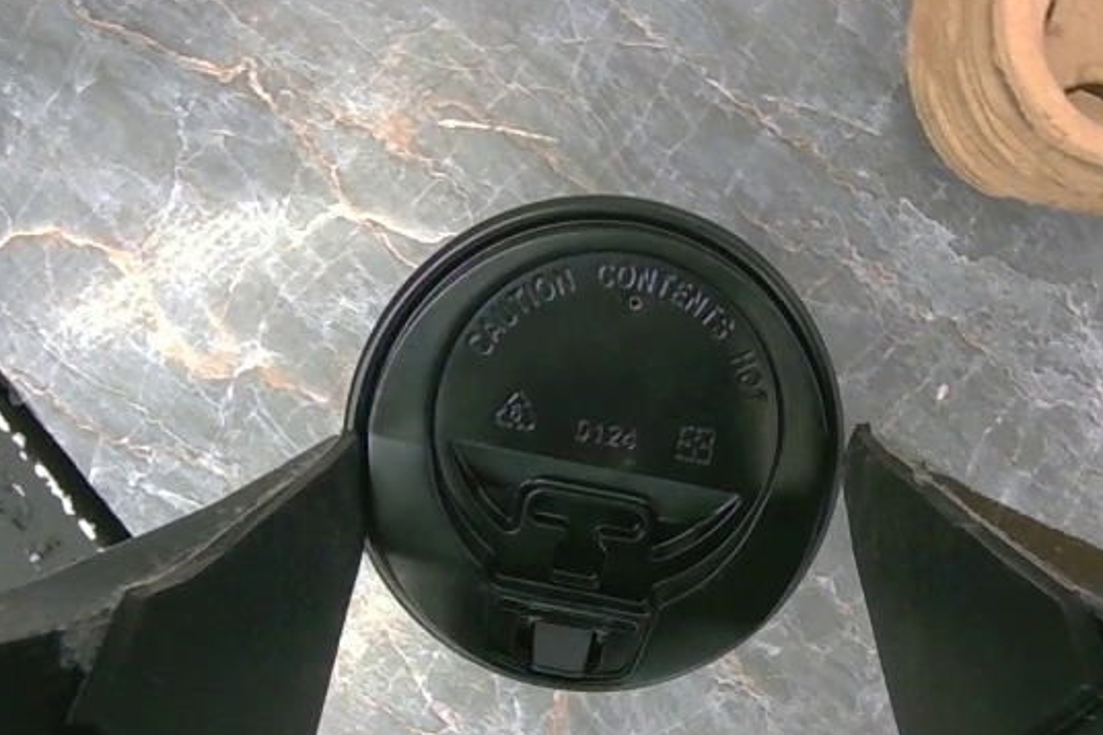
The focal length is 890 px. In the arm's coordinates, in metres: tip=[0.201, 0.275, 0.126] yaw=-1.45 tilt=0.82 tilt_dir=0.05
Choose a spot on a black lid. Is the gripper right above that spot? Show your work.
Black lid: at (597, 421)
Spot straight below the gripper: (605, 453)
Gap right in the picture ≈ -0.001 m
Gap up in the picture ≈ 0.006 m
Picture right, in the arm's axes = (cos(yaw), sin(yaw)) = (cos(-1.45), sin(-1.45)) = (0.121, -0.993)
Picture up, in the arm's axes = (-sin(yaw), cos(yaw)) = (0.993, 0.121)
Move = gap right * picture right + gap up * picture up = -0.001 * (0.121, -0.993) + 0.006 * (0.993, 0.121) = (0.006, 0.002) m
New position = tip + move = (0.201, 0.275) + (0.006, 0.002) = (0.207, 0.277) m
Length of the move = sqrt(0.006^2 + 0.002^2) = 0.006 m
Lined up (within 0.02 m)? 0.006 < 0.02, so yes
